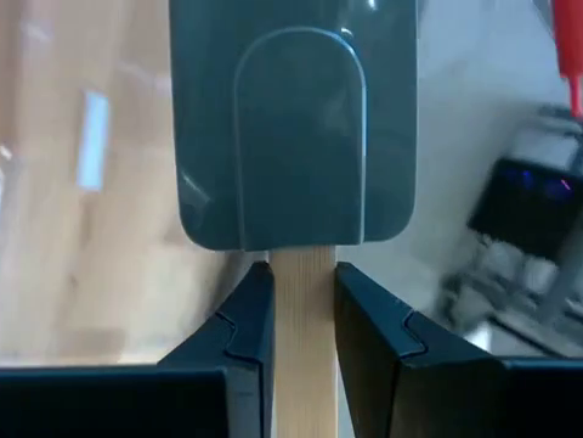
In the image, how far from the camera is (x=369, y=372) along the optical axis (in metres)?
0.07

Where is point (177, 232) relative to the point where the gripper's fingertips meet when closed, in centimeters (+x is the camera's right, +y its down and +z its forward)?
(-7.2, -1.0, 12.0)

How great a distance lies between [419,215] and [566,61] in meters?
1.91

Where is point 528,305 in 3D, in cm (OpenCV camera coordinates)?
(137.9, 50.5, 236.4)

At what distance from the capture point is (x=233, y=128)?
3.63 inches

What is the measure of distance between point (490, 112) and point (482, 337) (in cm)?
160.1

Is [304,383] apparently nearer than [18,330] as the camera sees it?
Yes

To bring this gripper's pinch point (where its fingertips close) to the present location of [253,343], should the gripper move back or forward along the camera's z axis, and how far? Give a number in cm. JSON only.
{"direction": "back", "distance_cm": 4.6}

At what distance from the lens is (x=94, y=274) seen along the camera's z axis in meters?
0.21

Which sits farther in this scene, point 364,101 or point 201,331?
point 364,101

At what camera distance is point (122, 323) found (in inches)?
9.01

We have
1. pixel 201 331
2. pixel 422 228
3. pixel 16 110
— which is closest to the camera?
pixel 201 331

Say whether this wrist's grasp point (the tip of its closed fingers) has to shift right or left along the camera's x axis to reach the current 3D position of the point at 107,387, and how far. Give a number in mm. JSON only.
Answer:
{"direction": "left", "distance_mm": 21}

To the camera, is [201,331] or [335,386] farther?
[335,386]

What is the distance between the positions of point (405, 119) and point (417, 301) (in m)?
2.41

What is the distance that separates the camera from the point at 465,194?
2.23 meters

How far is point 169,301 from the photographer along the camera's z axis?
0.802ft

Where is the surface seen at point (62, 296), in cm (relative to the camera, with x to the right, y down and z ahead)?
(-12.0, 4.0, 20.1)

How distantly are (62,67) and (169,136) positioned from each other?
0.189ft

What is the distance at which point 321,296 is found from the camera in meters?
0.10

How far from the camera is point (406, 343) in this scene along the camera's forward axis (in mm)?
66

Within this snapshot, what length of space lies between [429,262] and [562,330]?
923 mm

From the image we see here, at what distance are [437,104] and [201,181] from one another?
73.71 inches

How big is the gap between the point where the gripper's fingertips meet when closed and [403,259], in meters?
2.07

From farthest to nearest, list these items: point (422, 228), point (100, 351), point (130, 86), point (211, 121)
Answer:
1. point (422, 228)
2. point (100, 351)
3. point (130, 86)
4. point (211, 121)

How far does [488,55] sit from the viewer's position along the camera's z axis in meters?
1.87

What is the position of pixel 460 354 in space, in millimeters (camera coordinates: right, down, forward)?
(26, 21, 63)
